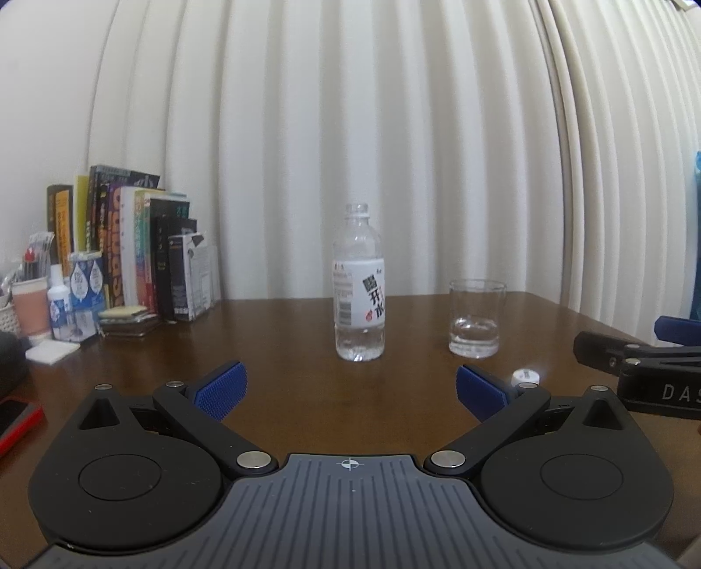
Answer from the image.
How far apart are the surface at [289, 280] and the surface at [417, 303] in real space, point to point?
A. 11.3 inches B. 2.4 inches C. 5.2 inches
A. 11.3 inches
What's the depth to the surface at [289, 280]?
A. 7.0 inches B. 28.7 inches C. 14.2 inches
B. 28.7 inches
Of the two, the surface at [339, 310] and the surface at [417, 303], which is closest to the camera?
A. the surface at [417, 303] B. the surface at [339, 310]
B. the surface at [339, 310]
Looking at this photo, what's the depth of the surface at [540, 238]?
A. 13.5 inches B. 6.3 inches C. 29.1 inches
C. 29.1 inches
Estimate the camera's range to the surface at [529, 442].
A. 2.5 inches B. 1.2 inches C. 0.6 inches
A. 2.5 inches
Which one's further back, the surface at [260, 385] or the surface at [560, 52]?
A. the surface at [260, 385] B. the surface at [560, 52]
B. the surface at [560, 52]
